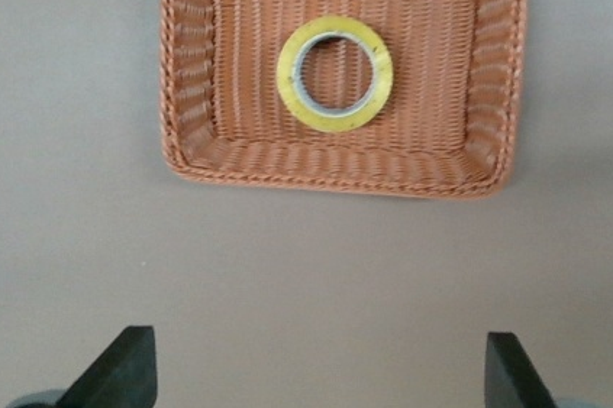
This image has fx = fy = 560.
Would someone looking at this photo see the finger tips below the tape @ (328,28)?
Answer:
yes
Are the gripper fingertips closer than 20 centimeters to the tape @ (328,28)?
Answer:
no
